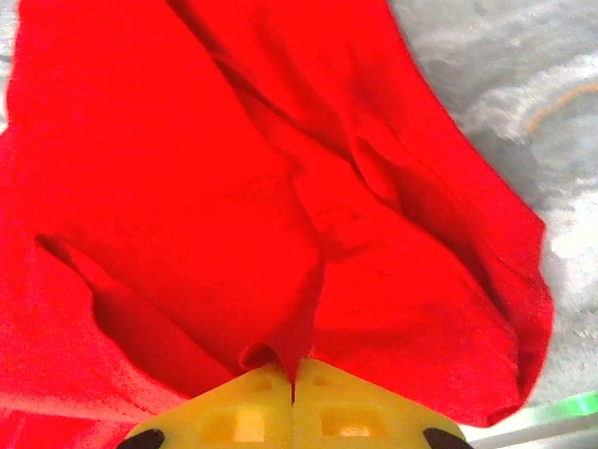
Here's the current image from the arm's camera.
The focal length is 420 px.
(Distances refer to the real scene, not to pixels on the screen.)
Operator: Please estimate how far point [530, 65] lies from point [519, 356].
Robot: ~4.4 in
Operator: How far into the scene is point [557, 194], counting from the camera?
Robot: ~6.0 in
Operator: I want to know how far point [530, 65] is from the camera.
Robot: ~5.6 in
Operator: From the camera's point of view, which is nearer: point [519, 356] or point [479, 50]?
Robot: point [479, 50]
